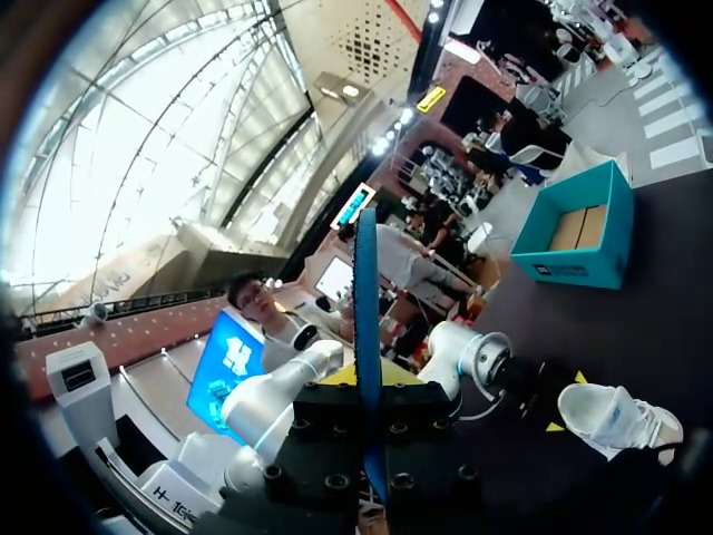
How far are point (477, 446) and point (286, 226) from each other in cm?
690.8

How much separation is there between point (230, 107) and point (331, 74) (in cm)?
285.3

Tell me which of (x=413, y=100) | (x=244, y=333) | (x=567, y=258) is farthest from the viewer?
(x=413, y=100)

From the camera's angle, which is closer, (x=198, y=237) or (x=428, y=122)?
(x=198, y=237)

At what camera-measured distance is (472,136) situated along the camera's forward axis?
4.250 meters

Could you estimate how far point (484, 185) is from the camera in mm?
4180

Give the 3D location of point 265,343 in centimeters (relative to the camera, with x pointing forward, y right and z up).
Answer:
(99.1, -50.6, -32.8)

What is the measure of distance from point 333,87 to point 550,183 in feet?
19.654

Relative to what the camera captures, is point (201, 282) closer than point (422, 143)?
Yes

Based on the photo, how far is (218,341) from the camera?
47.13 inches

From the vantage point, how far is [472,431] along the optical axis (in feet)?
1.616

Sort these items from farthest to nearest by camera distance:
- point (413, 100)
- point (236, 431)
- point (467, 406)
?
point (413, 100) > point (467, 406) > point (236, 431)

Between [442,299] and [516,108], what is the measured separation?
3474 millimetres

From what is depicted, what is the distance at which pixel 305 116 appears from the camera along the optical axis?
16.669 ft

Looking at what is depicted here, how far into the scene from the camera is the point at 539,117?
2.525 meters

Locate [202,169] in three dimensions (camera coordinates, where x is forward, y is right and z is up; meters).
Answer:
(3.565, -3.553, 2.169)

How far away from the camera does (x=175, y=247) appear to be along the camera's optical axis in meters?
3.489

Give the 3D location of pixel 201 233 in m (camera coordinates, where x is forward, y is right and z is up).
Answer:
(4.044, -3.732, 0.885)

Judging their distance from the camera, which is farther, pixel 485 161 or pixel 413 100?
pixel 413 100

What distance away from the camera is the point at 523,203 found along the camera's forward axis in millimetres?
2703

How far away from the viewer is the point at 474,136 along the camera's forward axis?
4.224 m

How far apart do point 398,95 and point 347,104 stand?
4.582 ft

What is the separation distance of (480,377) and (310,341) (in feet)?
2.478
